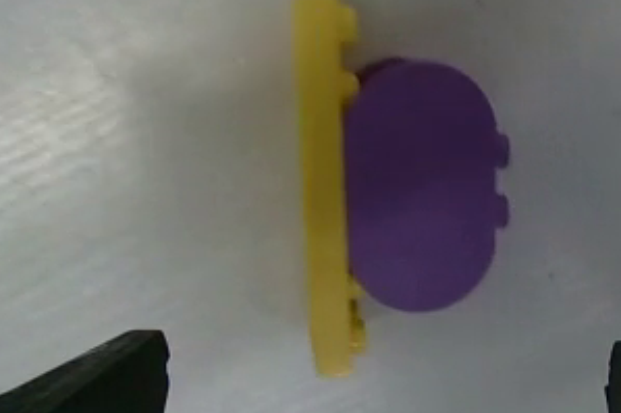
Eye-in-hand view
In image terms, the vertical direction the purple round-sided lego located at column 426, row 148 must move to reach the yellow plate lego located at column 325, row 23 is up.
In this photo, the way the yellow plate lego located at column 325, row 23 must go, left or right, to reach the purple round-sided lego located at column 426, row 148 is right.
